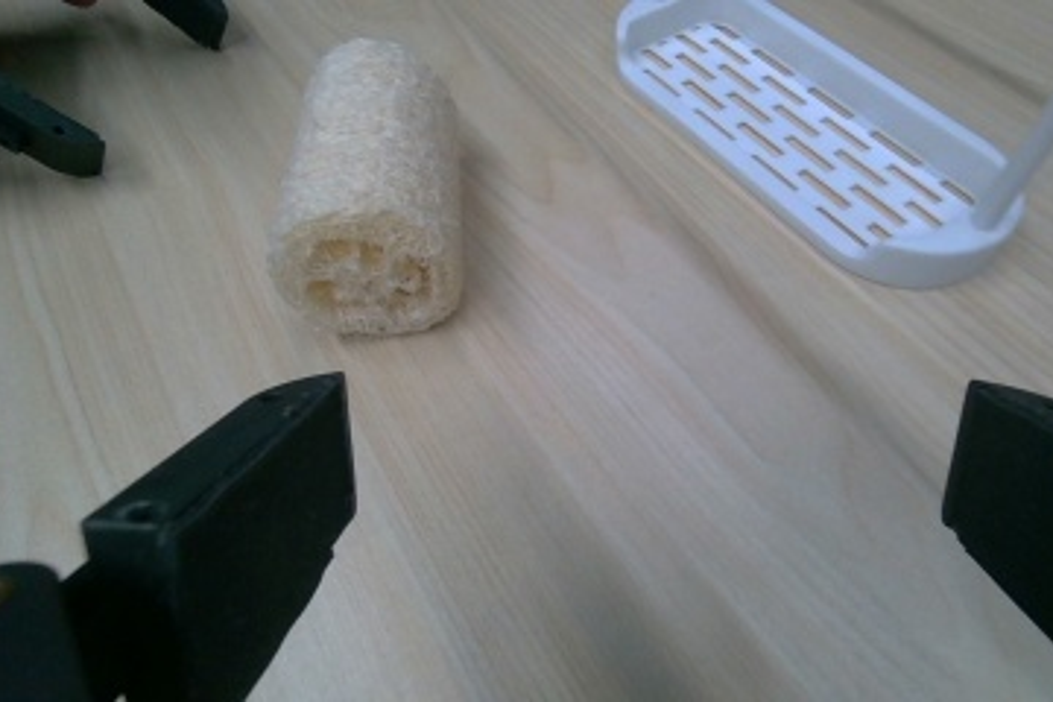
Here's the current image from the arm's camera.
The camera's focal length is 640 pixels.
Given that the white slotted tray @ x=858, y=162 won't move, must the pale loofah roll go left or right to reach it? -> right
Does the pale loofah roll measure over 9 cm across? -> no
